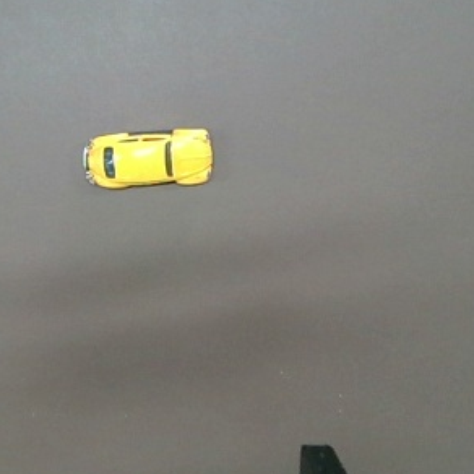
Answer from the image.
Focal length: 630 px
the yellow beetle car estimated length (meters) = 0.108
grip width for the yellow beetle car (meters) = 0.045
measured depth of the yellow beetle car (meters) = 0.523
